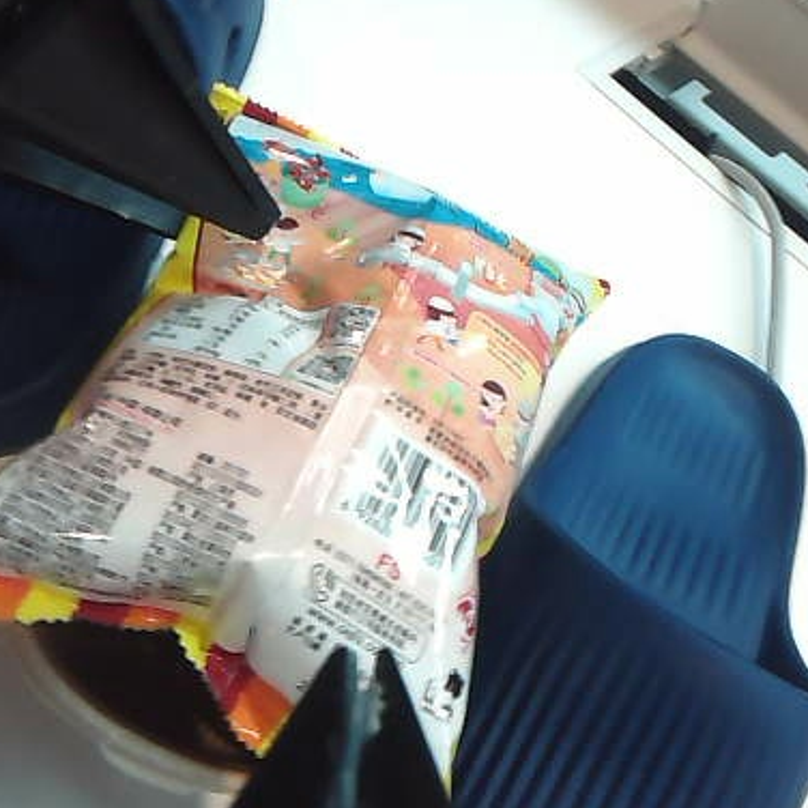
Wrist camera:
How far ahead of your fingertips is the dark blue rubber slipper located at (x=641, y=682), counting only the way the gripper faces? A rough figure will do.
10 cm
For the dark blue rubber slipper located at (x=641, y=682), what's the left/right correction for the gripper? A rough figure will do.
Right: 6 cm
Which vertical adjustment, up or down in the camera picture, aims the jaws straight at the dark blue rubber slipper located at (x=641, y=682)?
Down
